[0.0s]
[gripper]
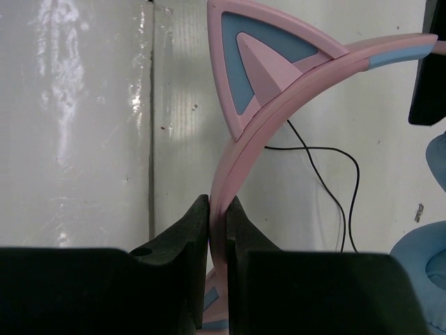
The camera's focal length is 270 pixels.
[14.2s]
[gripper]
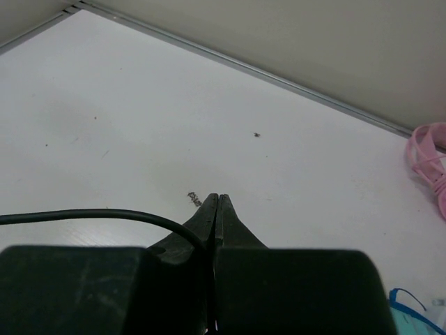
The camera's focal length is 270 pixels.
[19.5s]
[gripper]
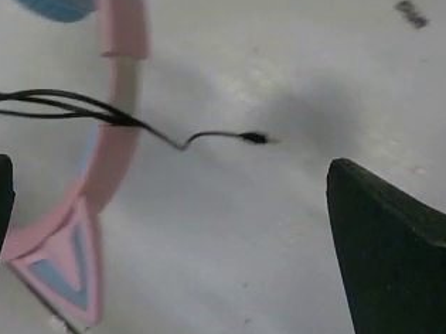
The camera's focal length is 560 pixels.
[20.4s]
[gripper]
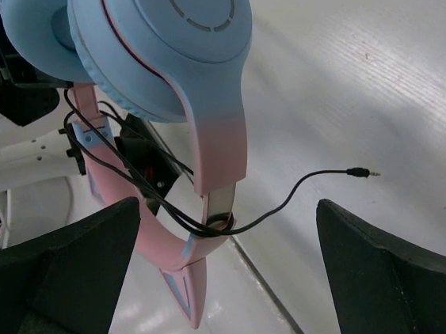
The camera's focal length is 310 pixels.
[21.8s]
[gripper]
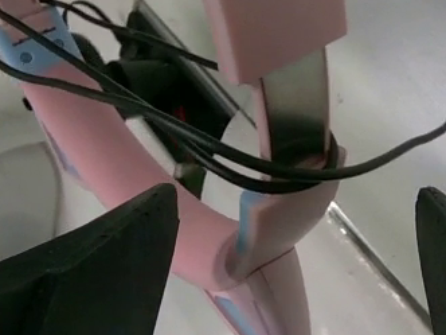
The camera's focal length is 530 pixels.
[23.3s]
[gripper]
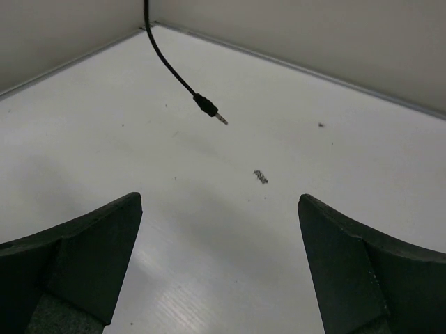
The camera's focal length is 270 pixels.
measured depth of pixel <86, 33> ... 72 centimetres
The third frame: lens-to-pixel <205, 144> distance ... 49 centimetres
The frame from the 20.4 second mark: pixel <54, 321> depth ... 8 centimetres
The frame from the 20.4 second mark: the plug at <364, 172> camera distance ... 34 centimetres
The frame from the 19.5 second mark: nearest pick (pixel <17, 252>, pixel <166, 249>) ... Pixel <17, 252>
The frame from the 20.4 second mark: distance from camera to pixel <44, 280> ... 8 centimetres
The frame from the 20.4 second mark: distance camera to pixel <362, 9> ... 33 centimetres
